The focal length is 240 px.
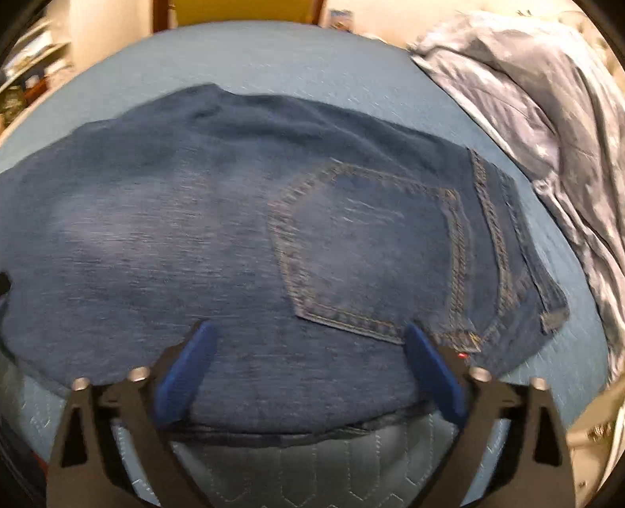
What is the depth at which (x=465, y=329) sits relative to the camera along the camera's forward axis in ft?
0.402

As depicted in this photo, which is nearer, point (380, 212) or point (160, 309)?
point (160, 309)

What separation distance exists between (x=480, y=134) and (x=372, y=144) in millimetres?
384

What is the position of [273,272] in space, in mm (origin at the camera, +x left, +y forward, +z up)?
(20, 121, -9)

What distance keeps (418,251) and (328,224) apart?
5.8 centimetres

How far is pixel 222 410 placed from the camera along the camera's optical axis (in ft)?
0.280

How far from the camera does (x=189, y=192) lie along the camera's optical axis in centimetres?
13.6

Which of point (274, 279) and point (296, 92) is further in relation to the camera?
point (296, 92)

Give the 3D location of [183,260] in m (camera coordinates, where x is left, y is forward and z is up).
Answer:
(0.067, 0.114, -0.003)

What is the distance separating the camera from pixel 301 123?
0.593ft

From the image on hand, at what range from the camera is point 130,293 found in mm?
101

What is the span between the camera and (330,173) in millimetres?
161

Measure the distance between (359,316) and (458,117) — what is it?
1.655 feet

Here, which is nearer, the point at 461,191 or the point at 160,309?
the point at 160,309

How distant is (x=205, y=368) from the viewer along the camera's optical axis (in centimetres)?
9.2

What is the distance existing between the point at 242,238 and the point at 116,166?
0.140 m

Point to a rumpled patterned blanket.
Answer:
(529, 100)

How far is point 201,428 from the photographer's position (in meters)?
0.082

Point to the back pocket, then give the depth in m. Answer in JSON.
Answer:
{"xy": [372, 243], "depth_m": 0.139}
